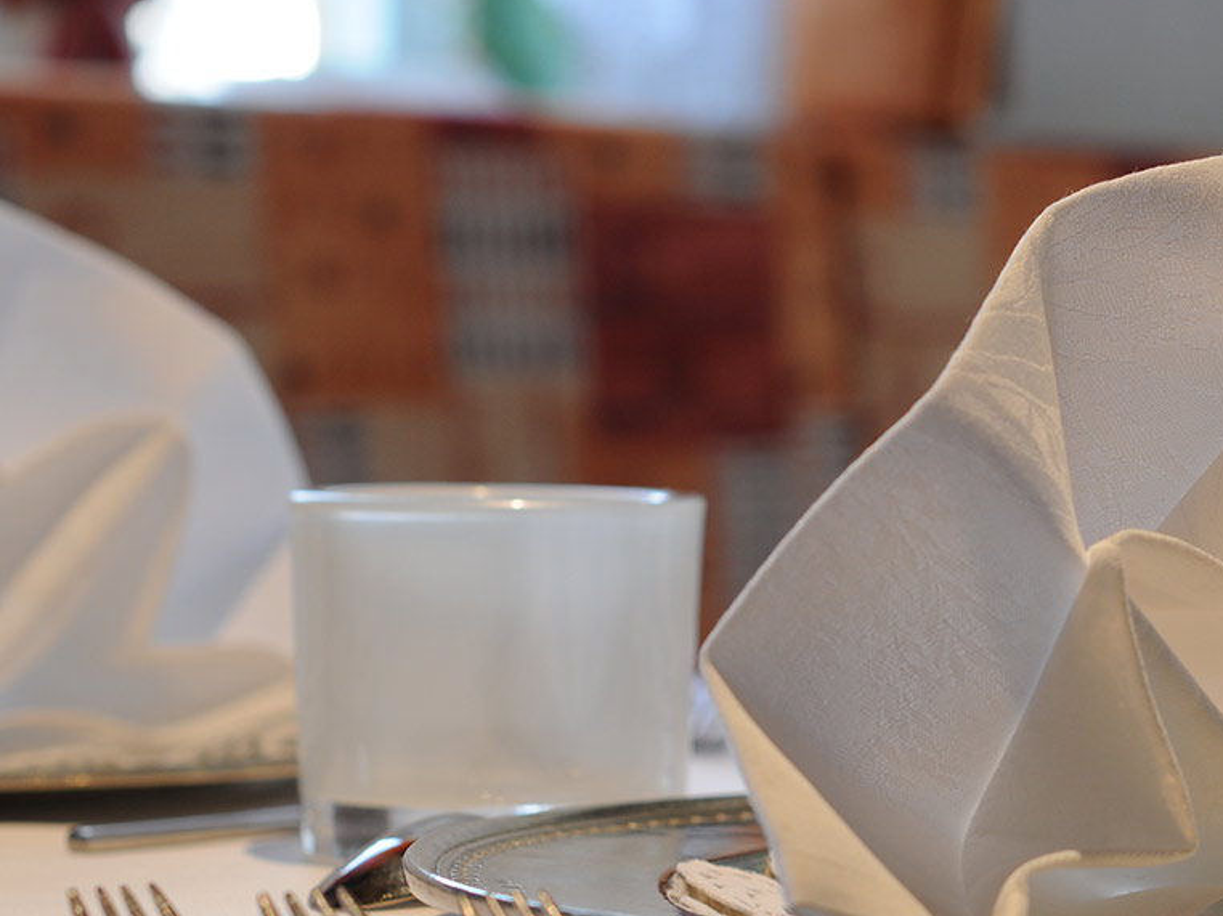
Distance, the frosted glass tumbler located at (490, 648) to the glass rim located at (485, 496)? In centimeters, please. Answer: ~3 centimeters.
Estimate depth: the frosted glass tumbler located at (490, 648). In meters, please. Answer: ~0.64 meters.
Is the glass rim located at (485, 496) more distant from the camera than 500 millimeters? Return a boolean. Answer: True
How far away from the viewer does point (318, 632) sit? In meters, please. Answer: ~0.64 meters.
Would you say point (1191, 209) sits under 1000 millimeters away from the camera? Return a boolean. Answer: True
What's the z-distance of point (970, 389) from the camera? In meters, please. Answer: ~0.50 meters.
